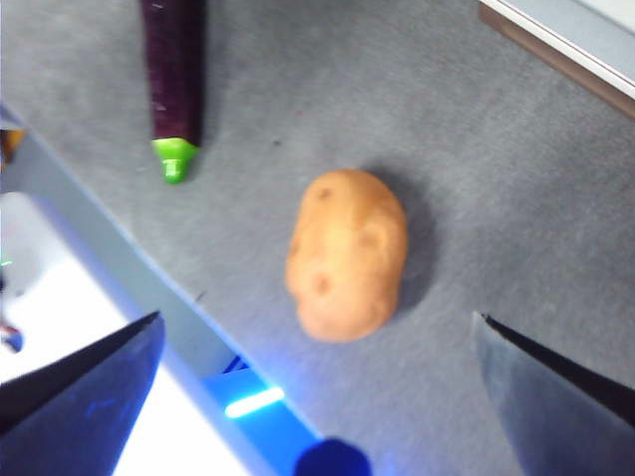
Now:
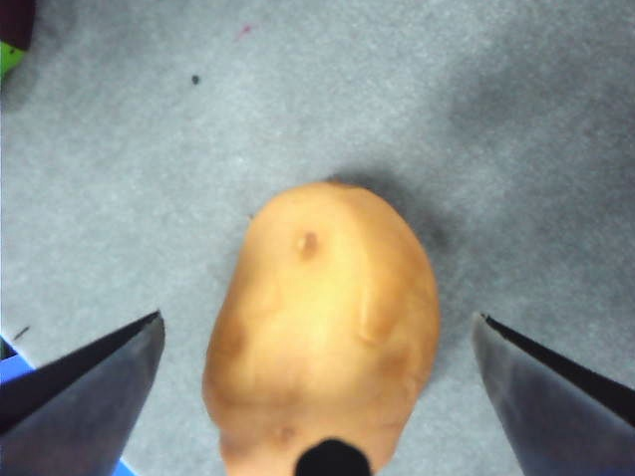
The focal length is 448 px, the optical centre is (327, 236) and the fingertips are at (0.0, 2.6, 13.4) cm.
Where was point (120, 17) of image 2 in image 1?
[239, 122]
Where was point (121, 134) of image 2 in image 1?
[243, 179]
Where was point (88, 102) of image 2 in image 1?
[228, 166]
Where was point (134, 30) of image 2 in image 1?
[246, 126]
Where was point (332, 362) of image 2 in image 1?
[336, 241]
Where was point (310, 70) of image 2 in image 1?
[332, 123]
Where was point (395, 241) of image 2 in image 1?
[368, 186]
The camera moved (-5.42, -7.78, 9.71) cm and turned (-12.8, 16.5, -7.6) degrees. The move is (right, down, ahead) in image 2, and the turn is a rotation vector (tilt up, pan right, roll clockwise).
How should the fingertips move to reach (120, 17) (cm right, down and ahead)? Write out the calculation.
In image 1: (239, 122)
Lens distortion: small
Corrected for the turn = (239, 122) rotated by (12.8, -16.5, 7.6) degrees = (104, -36)
Parallax in y = -36 - 17 = -53 px
Pixels from centre = -36 - 236 = -272 px
Depth = (focal length × move down - pixels from centre × move ahead) / parallax = (448 × (-7.78) - (-272) × 9.71) / (-53) = (-3485.44 - (-2641.12)) / (-53) = -844.32 / (-53) = 15.9 cm
Right of the camera = (x - centre x) × depth / focal length = (120 - 327) × 15.9 / 448 = -7.3 cm
Down from the camera = (y - centre y) × depth / focal length = (17 - 236) × 15.9 / 448 = -7.8 cm
From the fingertips = (right, down, depth) - fingertips = (-7.3, -7.8, 15.9) - (0.0, 2.6, 13.4) = (-7.3, -10.4, 2.5) cm
Between the fingers? no
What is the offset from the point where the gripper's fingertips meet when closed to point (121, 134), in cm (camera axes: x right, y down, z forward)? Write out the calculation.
In image 1: (243, 179)
Lens distortion: small
Corrected for the turn = (243, 179) rotated by (12.8, -16.5, 7.6) degrees = (105, 38)
Parallax in y = 38 - 134 = -96 px
Pixels from centre = 38 - 236 = -198 px
Depth = (focal length × move down - pixels from centre × move ahead) / parallax = (448 × (-7.78) - (-198) × 9.71) / (-96) = (-3485.44 - (-1922.58)) / (-96) = -1562.86 / (-96) = 16.3 cm
Right of the camera = (x - centre x) × depth / focal length = (121 - 327) × 16.3 / 448 = -7.5 cm
Down from the camera = (y - centre y) × depth / focal length = (134 - 236) × 16.3 / 448 = -3.7 cm
From the fingertips = (right, down, depth) - fingertips = (-7.5, -3.7, 16.3) - (0.0, 2.6, 13.4) = (-7.5, -6.3, 2.9) cm
Between the fingers? no
